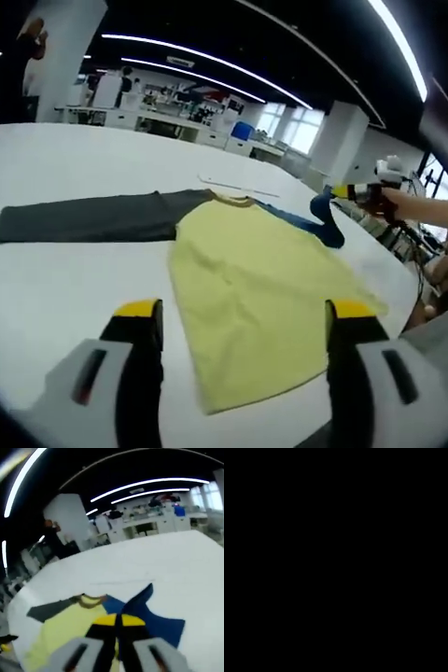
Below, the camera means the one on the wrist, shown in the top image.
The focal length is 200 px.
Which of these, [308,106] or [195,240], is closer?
[195,240]

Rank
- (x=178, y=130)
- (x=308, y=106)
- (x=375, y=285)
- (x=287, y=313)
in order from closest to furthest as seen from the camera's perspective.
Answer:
(x=287, y=313) < (x=375, y=285) < (x=178, y=130) < (x=308, y=106)

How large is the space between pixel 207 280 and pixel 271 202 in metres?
0.42

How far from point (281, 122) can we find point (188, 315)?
22.320ft

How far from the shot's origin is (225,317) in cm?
19.9

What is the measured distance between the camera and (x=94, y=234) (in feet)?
0.76

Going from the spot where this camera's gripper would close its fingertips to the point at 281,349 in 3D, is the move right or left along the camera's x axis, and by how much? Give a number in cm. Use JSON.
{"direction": "right", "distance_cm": 5.0}

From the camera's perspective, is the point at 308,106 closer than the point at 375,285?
No

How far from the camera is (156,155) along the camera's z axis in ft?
2.08

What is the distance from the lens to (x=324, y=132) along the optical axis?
4033 mm

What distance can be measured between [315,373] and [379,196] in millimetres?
384

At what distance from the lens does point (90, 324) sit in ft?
0.44

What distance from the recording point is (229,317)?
0.660 ft

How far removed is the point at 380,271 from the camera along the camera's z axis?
42.7 cm

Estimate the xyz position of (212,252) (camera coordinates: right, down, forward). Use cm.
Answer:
(-1.7, 4.2, 28.7)

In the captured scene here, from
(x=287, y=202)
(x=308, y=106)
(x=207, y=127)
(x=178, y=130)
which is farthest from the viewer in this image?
(x=308, y=106)

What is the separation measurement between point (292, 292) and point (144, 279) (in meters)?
0.20

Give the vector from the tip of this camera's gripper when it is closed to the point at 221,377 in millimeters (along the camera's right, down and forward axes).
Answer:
(-15, 89, 11)

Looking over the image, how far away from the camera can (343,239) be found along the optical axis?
498 mm

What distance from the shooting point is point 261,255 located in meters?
0.33

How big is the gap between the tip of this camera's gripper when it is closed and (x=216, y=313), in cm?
9.4

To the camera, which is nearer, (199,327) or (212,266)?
(199,327)

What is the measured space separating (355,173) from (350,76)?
274.6 centimetres

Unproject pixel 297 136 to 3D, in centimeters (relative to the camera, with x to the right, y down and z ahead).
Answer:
(219.4, -270.2, 527.0)

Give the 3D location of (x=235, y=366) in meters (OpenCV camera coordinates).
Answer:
(0.008, 0.134, 0.149)

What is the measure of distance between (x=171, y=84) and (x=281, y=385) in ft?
22.49

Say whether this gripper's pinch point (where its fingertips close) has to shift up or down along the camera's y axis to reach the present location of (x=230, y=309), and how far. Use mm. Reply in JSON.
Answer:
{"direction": "down", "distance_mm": 50}
